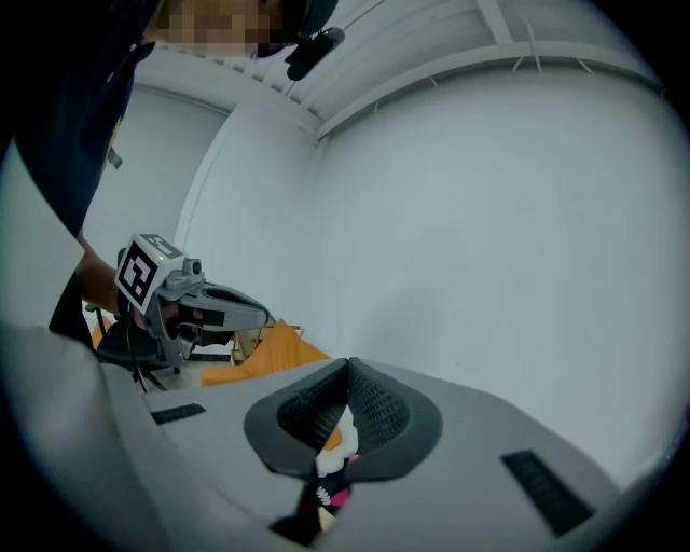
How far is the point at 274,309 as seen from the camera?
4.231 feet

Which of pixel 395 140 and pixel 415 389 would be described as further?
pixel 395 140

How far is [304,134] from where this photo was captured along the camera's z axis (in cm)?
124.1

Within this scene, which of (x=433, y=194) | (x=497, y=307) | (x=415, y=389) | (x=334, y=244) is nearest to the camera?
(x=415, y=389)

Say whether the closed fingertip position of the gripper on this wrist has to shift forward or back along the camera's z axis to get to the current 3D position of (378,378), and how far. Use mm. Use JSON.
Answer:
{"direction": "back", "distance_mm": 29}

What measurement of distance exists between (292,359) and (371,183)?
1101mm

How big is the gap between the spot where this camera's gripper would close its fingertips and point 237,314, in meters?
0.103

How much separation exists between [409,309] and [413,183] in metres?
0.610

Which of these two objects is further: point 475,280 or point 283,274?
point 283,274

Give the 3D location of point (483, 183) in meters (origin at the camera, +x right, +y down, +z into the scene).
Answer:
(0.556, -0.377, 0.499)

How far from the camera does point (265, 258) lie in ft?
3.987

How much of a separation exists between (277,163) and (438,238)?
53.91 inches

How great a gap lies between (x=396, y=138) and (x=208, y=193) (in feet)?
4.396

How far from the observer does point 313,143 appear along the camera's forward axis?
1.311 meters

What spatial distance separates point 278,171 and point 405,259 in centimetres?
125.5

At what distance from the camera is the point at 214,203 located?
0.933 metres

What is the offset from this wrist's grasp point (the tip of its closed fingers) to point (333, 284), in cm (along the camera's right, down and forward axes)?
(-7.9, -0.2, 88.0)

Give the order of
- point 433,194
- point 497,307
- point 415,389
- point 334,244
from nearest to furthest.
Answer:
point 415,389 → point 497,307 → point 433,194 → point 334,244

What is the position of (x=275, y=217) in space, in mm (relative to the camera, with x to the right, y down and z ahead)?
(-589, -478, 1222)

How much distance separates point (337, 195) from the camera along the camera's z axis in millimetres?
1080

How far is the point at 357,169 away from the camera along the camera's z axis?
995 millimetres

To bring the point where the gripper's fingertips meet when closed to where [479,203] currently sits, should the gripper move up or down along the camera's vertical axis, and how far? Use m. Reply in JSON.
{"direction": "up", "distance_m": 0.342}

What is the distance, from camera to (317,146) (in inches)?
52.76

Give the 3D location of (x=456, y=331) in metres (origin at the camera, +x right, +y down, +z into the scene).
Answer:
(0.403, 0.207, 0.523)

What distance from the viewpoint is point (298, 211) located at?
1329 mm

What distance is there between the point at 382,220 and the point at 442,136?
0.569m

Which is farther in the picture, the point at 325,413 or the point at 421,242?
the point at 421,242
